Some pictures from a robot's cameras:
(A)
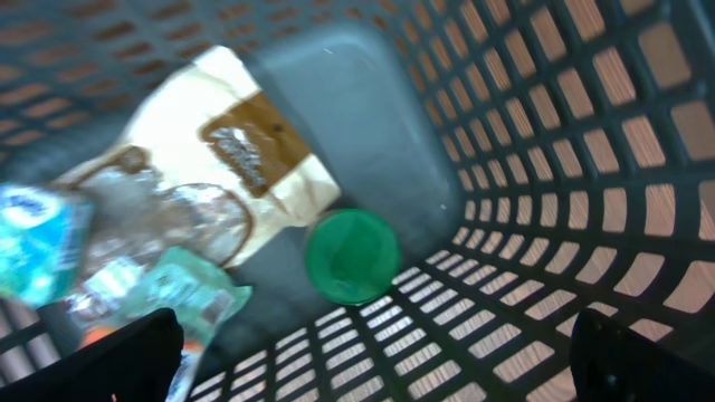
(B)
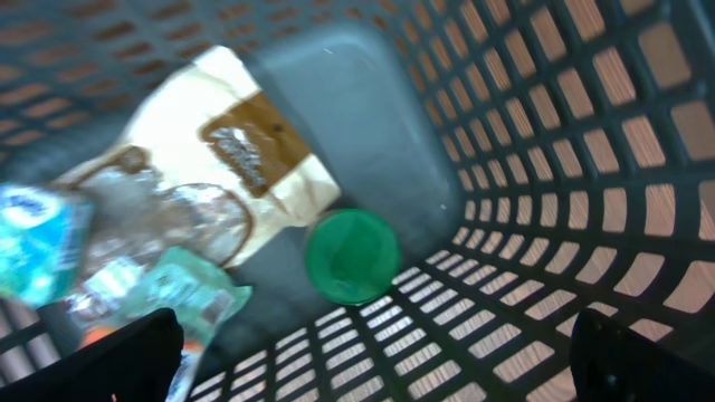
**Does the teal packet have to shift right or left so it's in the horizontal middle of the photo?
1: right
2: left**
1

